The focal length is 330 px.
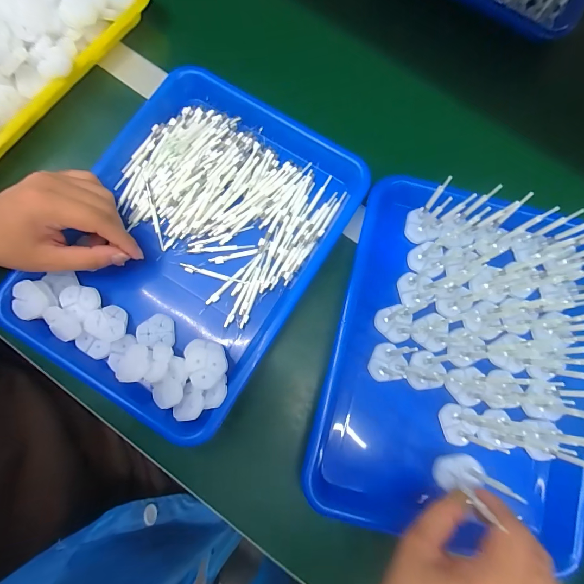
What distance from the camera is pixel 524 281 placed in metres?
0.336

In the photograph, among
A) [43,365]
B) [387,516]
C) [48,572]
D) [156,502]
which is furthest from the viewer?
[156,502]

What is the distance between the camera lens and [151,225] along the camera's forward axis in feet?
1.146

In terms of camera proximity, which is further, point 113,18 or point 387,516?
point 113,18

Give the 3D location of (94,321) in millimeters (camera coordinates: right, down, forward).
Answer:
(-189, 28, 310)

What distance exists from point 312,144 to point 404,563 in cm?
38.2

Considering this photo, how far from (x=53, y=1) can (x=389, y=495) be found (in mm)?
595

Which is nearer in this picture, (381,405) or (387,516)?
(387,516)

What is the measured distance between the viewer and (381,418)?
0.330 meters

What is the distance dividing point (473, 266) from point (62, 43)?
491 millimetres

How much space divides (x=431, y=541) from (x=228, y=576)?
92.0cm

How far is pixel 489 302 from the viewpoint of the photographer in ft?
1.101

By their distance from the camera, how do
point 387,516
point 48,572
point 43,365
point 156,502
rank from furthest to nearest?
1. point 156,502
2. point 43,365
3. point 387,516
4. point 48,572

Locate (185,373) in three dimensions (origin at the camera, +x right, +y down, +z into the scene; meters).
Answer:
(-0.098, 0.075, 0.299)

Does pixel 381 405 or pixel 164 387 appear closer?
pixel 164 387

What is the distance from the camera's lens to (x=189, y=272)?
0.341 m

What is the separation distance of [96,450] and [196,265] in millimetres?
223

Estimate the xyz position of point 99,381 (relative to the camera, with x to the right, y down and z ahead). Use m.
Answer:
(-0.180, 0.084, 0.302)

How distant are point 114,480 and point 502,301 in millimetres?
439

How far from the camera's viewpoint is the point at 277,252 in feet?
1.134

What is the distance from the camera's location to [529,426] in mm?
313

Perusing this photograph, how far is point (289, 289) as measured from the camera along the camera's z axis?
0.342 m

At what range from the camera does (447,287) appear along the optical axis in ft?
1.108
